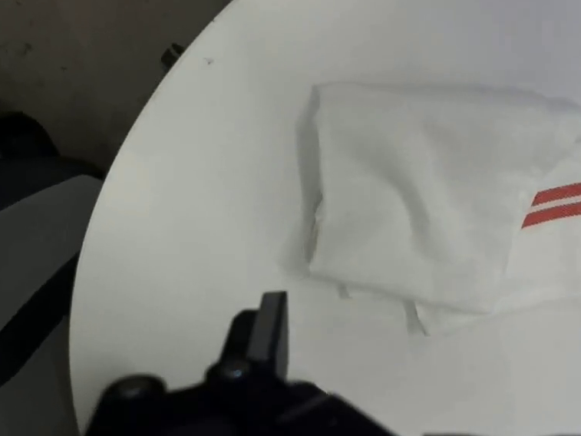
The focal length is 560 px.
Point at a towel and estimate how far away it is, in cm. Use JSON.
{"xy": [440, 154], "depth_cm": 39.0}
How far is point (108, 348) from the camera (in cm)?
48.2
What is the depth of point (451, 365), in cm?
47.5
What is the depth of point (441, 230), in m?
0.418
